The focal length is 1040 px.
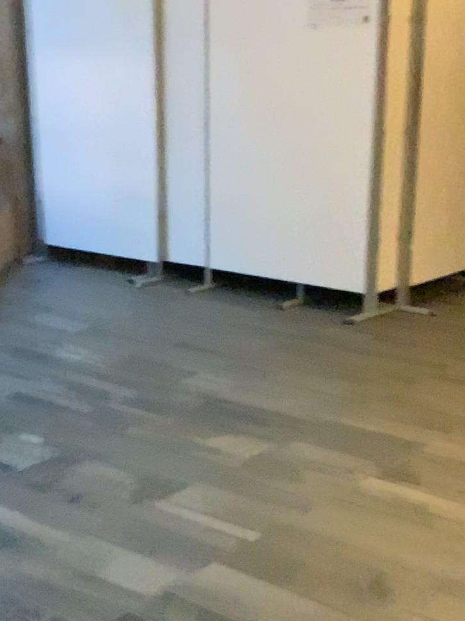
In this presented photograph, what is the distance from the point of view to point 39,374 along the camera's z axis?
4.84m

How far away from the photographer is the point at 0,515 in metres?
3.38

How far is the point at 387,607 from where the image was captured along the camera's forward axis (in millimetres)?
2818

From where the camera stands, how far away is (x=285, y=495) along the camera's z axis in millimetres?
3544

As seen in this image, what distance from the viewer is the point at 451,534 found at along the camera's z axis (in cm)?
326

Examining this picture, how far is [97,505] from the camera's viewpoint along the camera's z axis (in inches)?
136

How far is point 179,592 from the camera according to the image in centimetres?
288

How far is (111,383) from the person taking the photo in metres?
4.72
